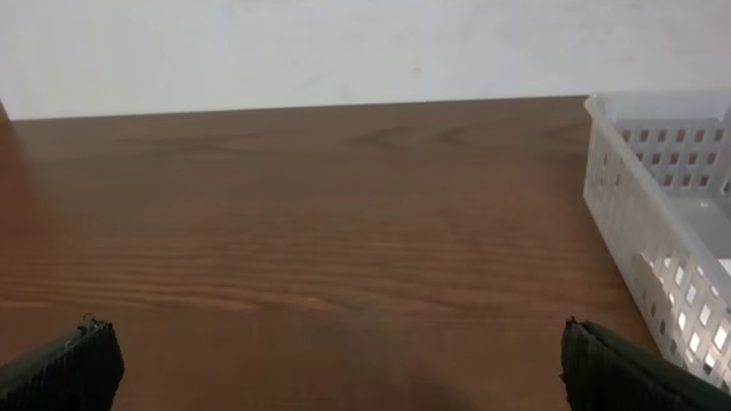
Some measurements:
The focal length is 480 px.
- How far does the white basket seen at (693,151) sit to either side of the jaws, in cm? Return JSON. Positive means left.
- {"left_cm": -28.4}
- How far must the jaws travel forward to reach the level of the white basket, in cm? Return JSON.
- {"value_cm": 27.5}
